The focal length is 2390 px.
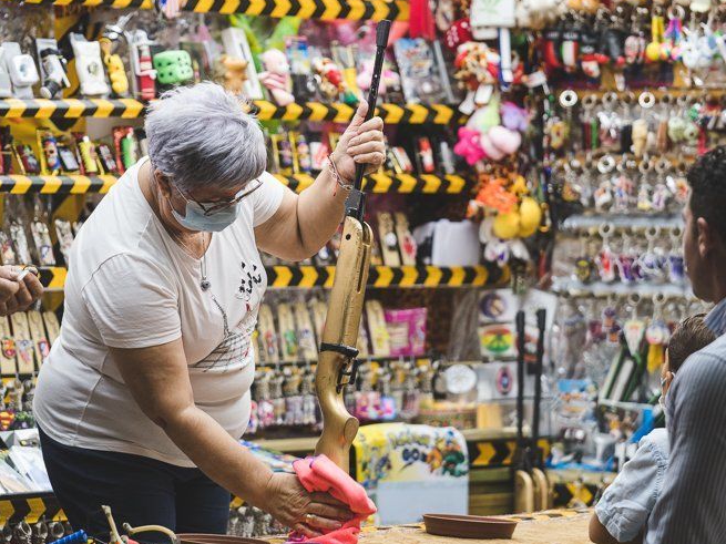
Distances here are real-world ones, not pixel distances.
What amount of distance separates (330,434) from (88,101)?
13.7ft

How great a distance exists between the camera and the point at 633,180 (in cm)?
999

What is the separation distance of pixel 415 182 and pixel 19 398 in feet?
7.29

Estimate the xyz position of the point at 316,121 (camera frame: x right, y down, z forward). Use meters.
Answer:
(-0.20, -0.63, 10.05)

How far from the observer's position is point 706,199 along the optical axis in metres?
3.63

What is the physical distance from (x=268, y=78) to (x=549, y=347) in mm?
1851

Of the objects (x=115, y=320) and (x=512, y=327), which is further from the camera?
(x=512, y=327)

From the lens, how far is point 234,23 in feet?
32.0

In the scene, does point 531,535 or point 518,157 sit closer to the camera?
point 531,535

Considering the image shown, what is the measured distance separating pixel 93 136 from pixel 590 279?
2236mm

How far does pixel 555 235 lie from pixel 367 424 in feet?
3.91

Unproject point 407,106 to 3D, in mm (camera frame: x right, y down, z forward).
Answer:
(188, -701, 10134)

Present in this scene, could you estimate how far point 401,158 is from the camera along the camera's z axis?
10275 millimetres

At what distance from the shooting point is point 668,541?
3.61 meters

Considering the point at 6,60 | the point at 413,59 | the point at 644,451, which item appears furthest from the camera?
the point at 413,59

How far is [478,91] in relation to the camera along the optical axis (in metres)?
10.1

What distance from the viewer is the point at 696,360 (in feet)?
11.6

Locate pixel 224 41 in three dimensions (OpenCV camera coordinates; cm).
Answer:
(-56, -93, 961)

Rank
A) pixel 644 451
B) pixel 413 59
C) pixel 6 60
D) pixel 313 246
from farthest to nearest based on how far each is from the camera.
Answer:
pixel 413 59 > pixel 6 60 > pixel 313 246 > pixel 644 451

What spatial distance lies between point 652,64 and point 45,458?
535 centimetres

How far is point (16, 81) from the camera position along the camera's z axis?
28.4ft

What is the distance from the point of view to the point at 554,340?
411 inches
